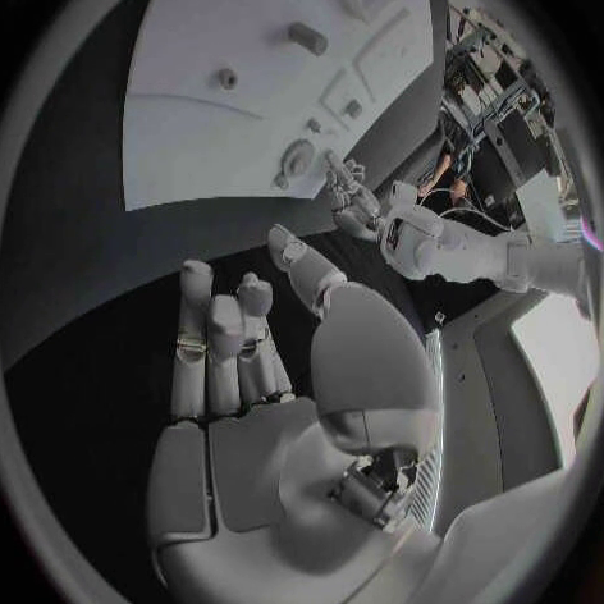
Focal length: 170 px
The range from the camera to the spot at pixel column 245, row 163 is 0.197 metres.
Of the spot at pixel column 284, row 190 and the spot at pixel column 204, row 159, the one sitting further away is the spot at pixel column 284, row 190.
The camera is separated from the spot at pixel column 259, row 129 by 0.165 metres.
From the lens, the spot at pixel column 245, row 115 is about 0.138 metres away.
